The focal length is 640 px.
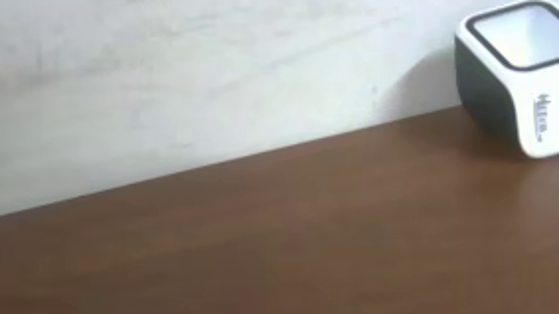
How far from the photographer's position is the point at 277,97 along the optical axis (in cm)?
62.8

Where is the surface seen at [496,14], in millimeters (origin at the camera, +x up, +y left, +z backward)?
(116, -178, -576)

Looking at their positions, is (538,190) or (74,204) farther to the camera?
(74,204)

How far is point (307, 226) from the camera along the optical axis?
19.48 inches

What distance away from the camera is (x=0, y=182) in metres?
0.623

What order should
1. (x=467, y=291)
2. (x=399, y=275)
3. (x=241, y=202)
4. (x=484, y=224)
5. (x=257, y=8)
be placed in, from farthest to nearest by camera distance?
1. (x=257, y=8)
2. (x=241, y=202)
3. (x=484, y=224)
4. (x=399, y=275)
5. (x=467, y=291)

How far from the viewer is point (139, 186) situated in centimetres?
62.3

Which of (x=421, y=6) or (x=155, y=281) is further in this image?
(x=421, y=6)

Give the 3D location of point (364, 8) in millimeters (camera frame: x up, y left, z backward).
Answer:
(130, -73, -606)

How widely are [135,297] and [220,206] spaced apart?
133mm

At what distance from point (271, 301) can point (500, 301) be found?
0.450 feet

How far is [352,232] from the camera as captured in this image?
1.564 feet

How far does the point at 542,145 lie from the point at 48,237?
16.41 inches

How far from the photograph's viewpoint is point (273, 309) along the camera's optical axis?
1.333 ft

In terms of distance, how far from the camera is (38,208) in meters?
0.625

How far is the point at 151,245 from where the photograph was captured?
20.19 inches

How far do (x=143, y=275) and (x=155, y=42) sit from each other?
0.228m

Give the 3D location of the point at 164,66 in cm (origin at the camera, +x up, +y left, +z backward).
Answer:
(8.3, 10.7, -60.2)

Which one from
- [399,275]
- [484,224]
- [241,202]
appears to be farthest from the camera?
[241,202]

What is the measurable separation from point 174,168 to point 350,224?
0.226 m

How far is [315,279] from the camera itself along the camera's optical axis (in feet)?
1.407

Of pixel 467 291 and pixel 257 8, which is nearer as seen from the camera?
pixel 467 291

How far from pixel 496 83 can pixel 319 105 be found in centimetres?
17.3
